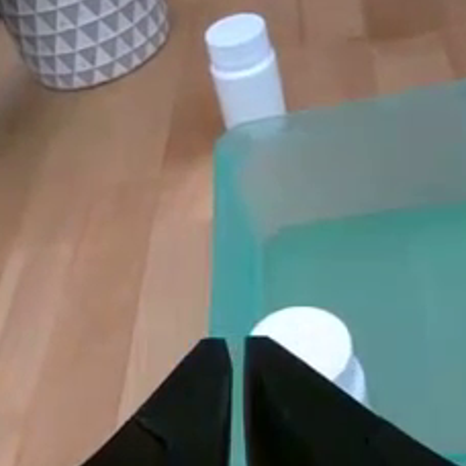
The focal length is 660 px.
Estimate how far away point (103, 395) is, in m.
0.320
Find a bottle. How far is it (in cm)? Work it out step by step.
Pixel: (242, 56)
Edge pixels: (212, 76), (274, 61)
Apparent size = √((274 - 212)² + (76 - 61)²) = 64 px
Actual size ≈ 3.8 cm
Distance = focal length · actual size / apparent size = 660 · 3.8 / 64 = 39.2 cm
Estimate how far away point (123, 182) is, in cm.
44.0
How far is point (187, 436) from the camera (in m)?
0.070
